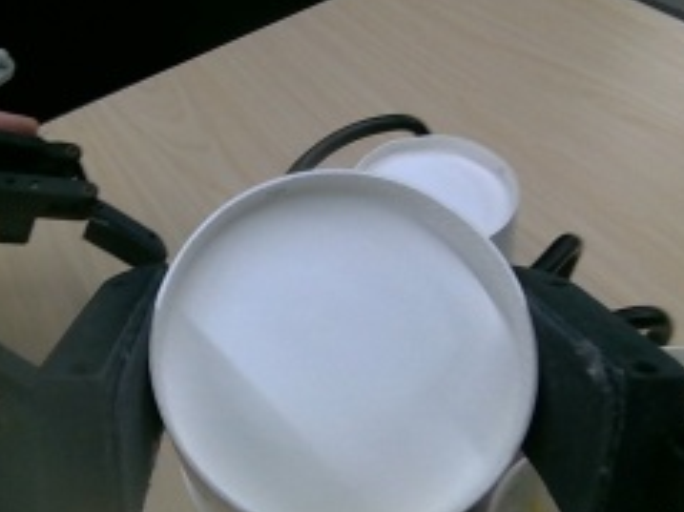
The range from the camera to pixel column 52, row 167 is 27.2 cm.
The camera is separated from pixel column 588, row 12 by 50.3 cm.
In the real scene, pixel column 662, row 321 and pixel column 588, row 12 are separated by 39.8 cm, point to point.
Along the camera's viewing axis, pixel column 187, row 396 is 7.9 cm out.
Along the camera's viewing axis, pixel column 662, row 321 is 17.7 cm out.
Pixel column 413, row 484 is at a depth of 7.8 cm.
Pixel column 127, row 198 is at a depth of 40.8 cm.
